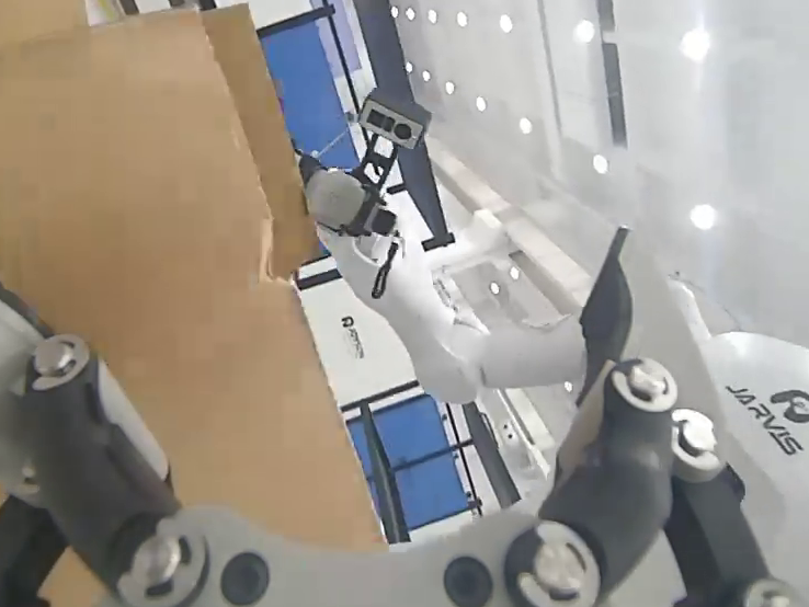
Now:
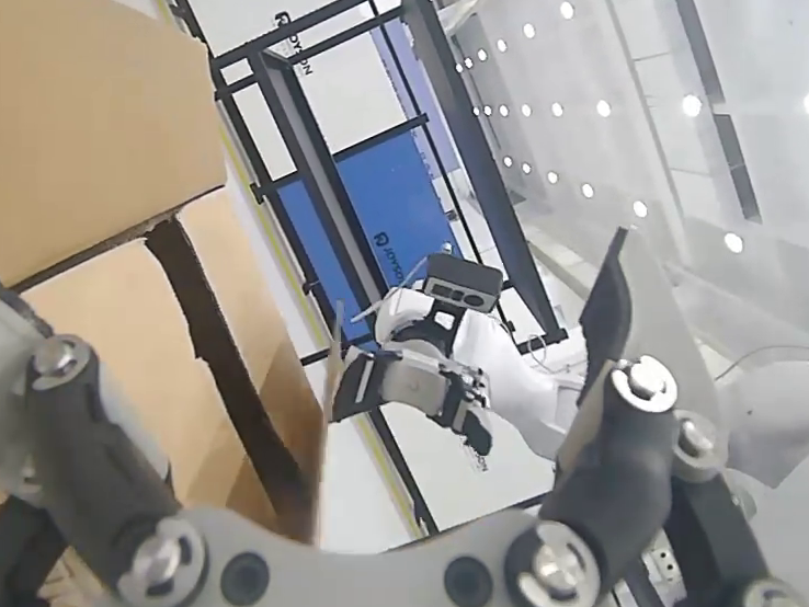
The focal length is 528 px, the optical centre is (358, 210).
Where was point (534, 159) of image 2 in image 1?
[434, 67]
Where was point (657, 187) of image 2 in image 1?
[543, 107]
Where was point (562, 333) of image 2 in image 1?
[450, 237]
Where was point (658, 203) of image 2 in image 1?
[541, 121]
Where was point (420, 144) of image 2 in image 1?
[324, 37]
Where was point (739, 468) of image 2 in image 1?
hidden
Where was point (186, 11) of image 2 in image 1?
out of view
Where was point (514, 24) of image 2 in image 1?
out of view
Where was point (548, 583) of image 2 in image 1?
on the gripper
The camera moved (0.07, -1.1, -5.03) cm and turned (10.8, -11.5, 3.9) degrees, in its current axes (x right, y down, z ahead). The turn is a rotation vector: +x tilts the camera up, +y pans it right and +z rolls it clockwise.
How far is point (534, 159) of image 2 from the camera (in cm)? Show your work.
In image 1: (434, 67)
Lens distortion: small
Corrected for the turn = (434, 67) rotated by (-10.8, 11.5, -3.9) degrees = (536, 157)
Parallax in x = 536 - 534 = 2 px, too small to triangulate
Depth ~ 697.9 cm
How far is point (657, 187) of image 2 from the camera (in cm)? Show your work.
In image 1: (543, 107)
Lens distortion: small
Corrected for the turn = (543, 107) rotated by (-10.8, 11.5, -3.9) degrees = (662, 186)
Parallax in x = 662 - 657 = 5 px, too small to triangulate
Depth ~ 574.4 cm
